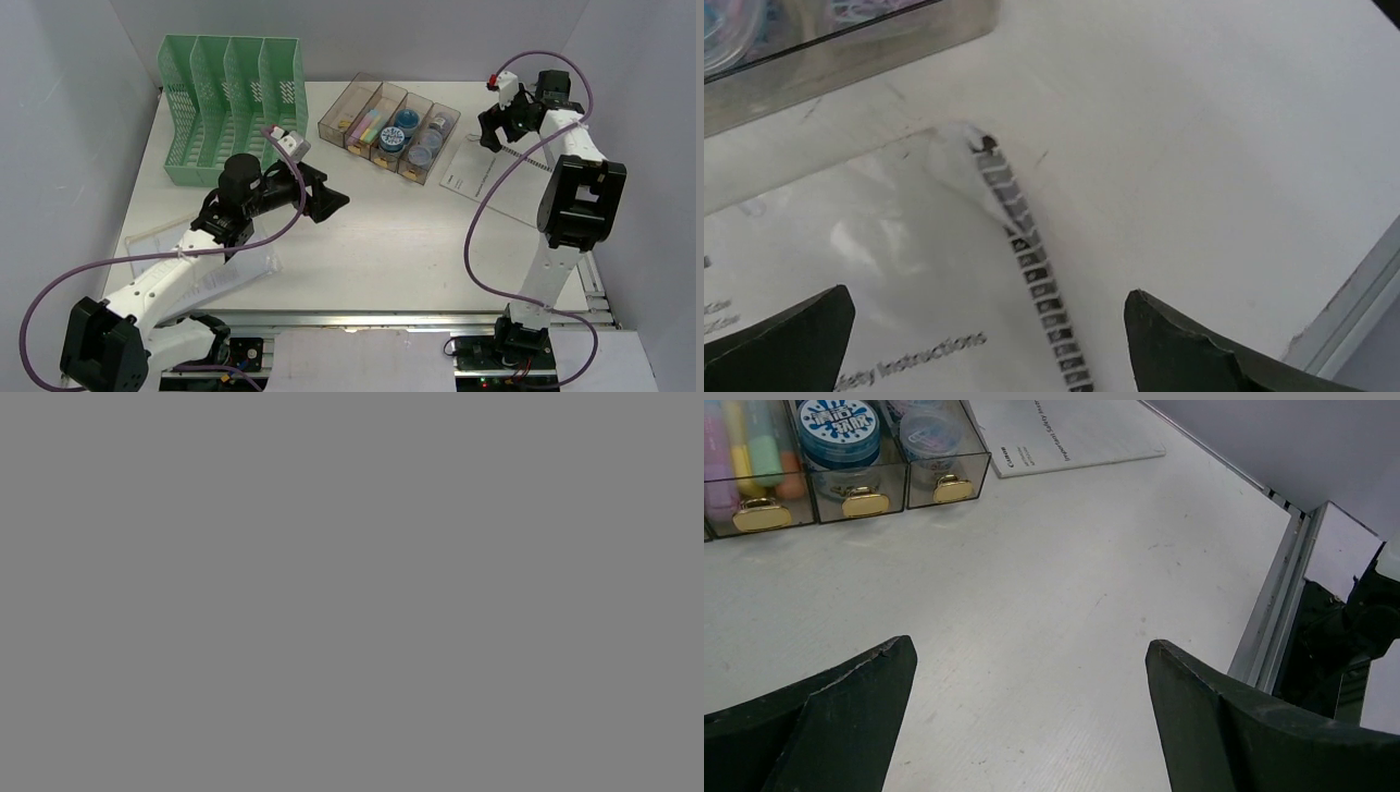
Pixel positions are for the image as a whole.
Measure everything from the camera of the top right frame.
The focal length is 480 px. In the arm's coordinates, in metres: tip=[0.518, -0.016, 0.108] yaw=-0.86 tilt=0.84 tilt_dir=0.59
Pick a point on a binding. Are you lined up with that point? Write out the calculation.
Binding: at (1044, 314)
Where the gripper would land if lowered straight down: (971, 270)
Gap right in the picture ≈ 0.038 m
Gap up in the picture ≈ -0.022 m
Picture right, in the arm's axes = (cos(yaw), sin(yaw)) = (cos(-0.86), sin(-0.86)) = (0.652, -0.758)
Picture up, in the arm's axes = (-sin(yaw), cos(yaw)) = (0.758, 0.652)
Move = gap right × picture right + gap up × picture up = 0.038 × (0.652, -0.758) + (-0.022) × (0.758, 0.652) = (0.008, -0.043) m
New position = tip + move = (0.518, -0.016) + (0.008, -0.043) = (0.526, -0.059) m
Length of the move = √(0.008² + (-0.043)²) = 0.044 m
Lined up (within 0.02 m)? 0.044 ≥ 0.02, so no
